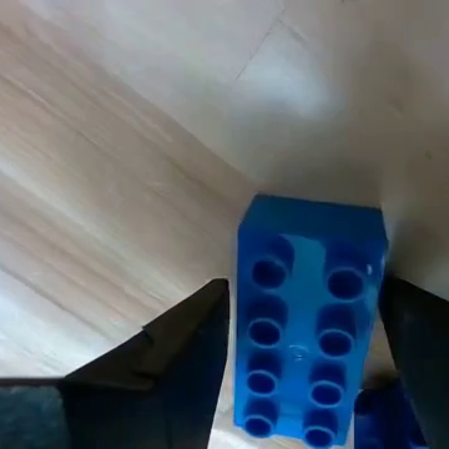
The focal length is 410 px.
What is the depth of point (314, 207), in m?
0.094
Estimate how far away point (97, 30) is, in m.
0.086
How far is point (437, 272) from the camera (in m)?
0.100
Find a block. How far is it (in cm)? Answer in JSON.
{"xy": [312, 245], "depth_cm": 8.5}
